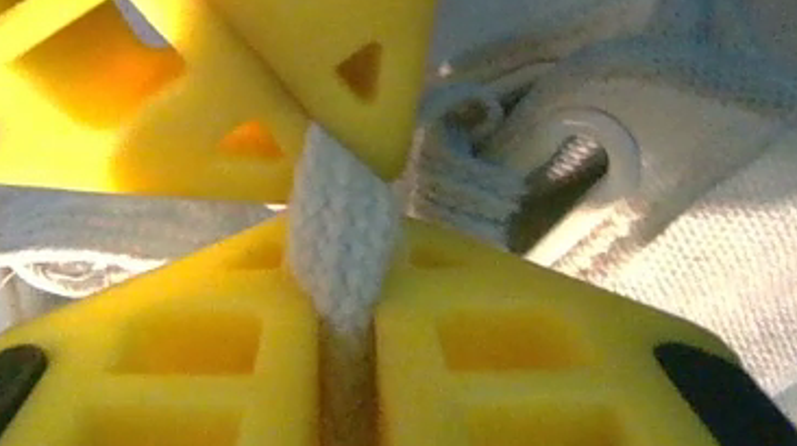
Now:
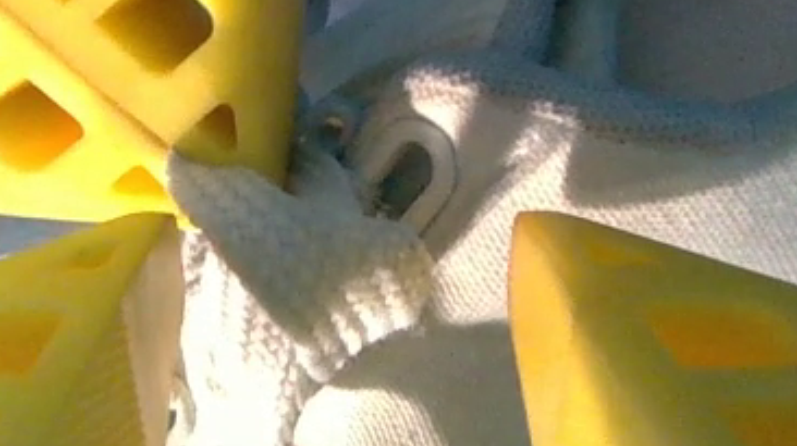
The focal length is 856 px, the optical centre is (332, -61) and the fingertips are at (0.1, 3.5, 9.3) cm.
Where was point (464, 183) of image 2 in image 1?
[649, 191]
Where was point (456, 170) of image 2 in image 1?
[639, 175]
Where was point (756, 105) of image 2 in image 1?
out of view
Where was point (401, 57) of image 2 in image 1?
[519, 36]
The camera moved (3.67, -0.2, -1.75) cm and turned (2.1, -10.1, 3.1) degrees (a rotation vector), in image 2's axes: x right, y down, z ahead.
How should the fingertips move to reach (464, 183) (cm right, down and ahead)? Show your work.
Same point in image 1: (649, 191)
Lens distortion: small
Without the rotation = (649, 191) rotated by (-2.1, 10.1, -3.1) degrees = (856, 226)
Parallax in x = 856 − 464 = 392 px
Pixels from centre = 856 − 332 = 524 px
Depth = (focal length × move right − pixels from centre × move ahead) ÷ parallax = (856 × 3.67 − 524 × (-1.75)) ÷ 392 = (3141.52 − (-917)) ÷ 392 = 4058.52 ÷ 392 = 10.4 cm
Right of the camera = (x − centre x) × depth ÷ focal length = (464 − 332) × 10.4 ÷ 856 = 1.6 cm
Down from the camera = (y − centre y) × depth ÷ focal length = (183 − (-61)) × 10.4 ÷ 856 = 3.0 cm
From the fingertips = (right, down, depth) − fingertips = (1.6, 3.0, 10.4) − (0.1, 3.5, 9.3) = (1.5, -0.5, 1.1) cm
Between the fingers? maybe
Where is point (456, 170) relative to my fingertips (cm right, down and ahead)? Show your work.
Same point in image 1: (639, 175)
Lens distortion: small
Without the rotation = (639, 175) rotated by (-2.1, 10.1, -3.1) degrees = (843, 208)
Parallax in x = 843 − 456 = 387 px
Pixels from centre = 843 − 332 = 511 px
Depth = (focal length × move right − pixels from centre × move ahead) ÷ parallax = (856 × 3.67 − 511 × (-1.75)) ÷ 387 = (3141.52 − (-894.25)) ÷ 387 = 4035.77 ÷ 387 = 10.4 cm
Right of the camera = (x − centre x) × depth ÷ focal length = (456 − 332) × 10.4 ÷ 856 = 1.5 cm
Down from the camera = (y − centre y) × depth ÷ focal length = (170 − (-61)) × 10.4 ÷ 856 = 2.8 cm
From the fingertips = (right, down, depth) − fingertips = (1.5, 2.8, 10.4) − (0.1, 3.5, 9.3) = (1.4, -0.7, 1.1) cm
Between the fingers? maybe
